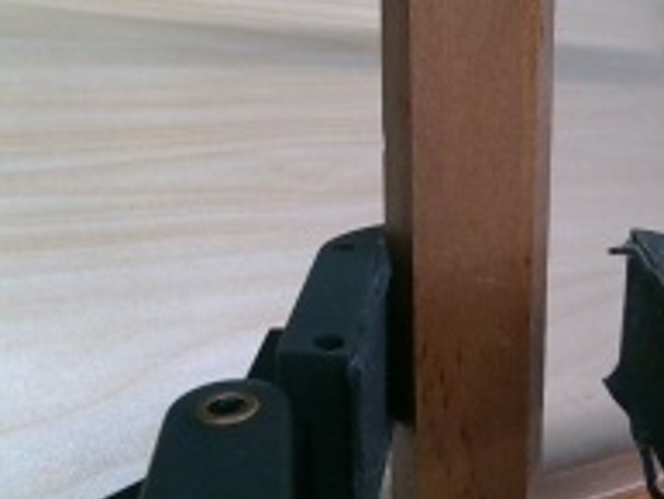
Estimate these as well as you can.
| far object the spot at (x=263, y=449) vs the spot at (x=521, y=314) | The spot at (x=521, y=314). |
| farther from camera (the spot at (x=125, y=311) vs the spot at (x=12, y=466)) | The spot at (x=125, y=311). |
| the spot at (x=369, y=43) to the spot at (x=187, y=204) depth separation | 70 mm. |
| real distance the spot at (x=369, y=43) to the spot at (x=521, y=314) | 208 mm. |
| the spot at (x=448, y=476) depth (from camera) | 90 mm. |
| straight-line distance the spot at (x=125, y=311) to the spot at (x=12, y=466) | 42 mm. |
